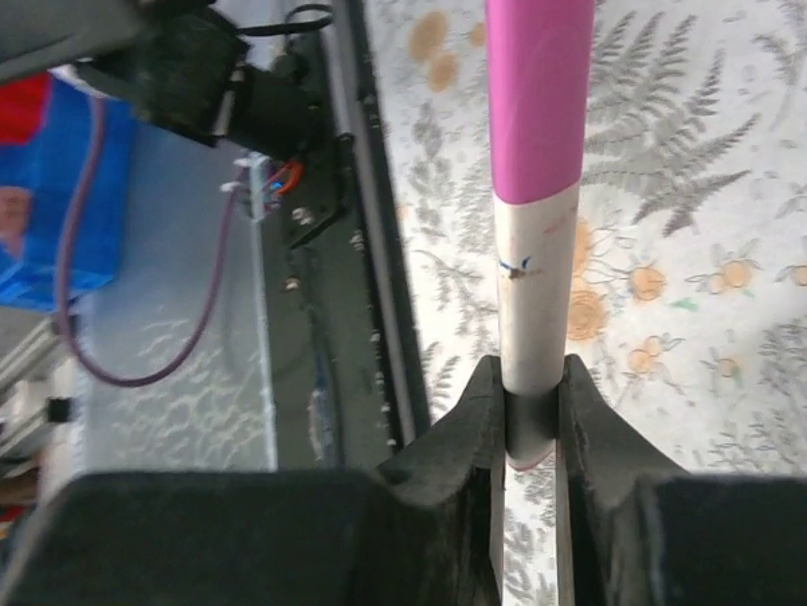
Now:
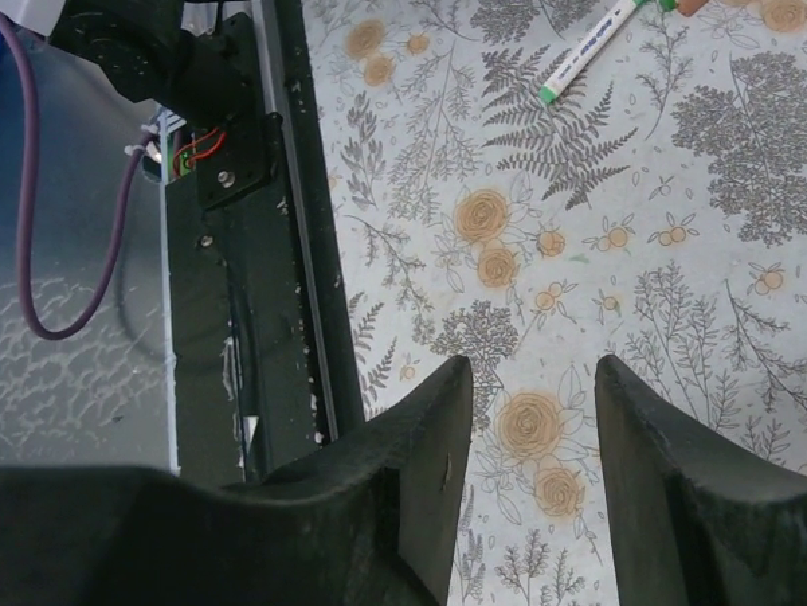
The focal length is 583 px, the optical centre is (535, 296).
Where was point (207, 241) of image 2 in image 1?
[291, 283]
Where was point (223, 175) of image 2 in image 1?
[299, 211]
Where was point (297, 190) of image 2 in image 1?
[373, 221]
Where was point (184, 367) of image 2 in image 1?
[282, 415]
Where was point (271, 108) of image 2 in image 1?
[343, 128]
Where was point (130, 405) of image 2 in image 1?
[241, 453]
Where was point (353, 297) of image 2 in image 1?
[428, 348]
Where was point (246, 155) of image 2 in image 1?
[319, 187]
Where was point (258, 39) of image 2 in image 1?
[327, 52]
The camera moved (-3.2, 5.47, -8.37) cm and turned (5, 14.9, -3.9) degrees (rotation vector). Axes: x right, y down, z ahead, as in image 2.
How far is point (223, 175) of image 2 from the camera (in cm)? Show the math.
Match in image 1: (299, 211)
Lens distortion: small
Corrected for the turn = (299, 211) rotated by (-5, -14.9, 3.9) degrees = (107, 230)
Parallax in x = 107 - 223 = -116 px
Pixels from centre = 107 - 535 = -428 px
Depth = (focal length * move right - pixels from centre * move ahead) / parallax = (583 * (-3.2) - (-428) * (-8.37)) / (-116) = (-1865.6 - 3582.36) / (-116) = -5447.96 / (-116) = 47.0 cm
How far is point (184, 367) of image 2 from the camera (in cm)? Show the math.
Match in image 1: (282, 415)
Lens distortion: small
Corrected for the turn = (282, 415) rotated by (-5, -14.9, 3.9) degrees = (53, 468)
Parallax in x = 53 - 184 = -131 px
Pixels from centre = 53 - 535 = -482 px
Depth = (focal length * move right - pixels from centre * move ahead) / parallax = (583 * (-3.2) - (-482) * (-8.37)) / (-131) = (-1865.6 - 4034.34) / (-131) = -5899.94 / (-131) = 45.0 cm
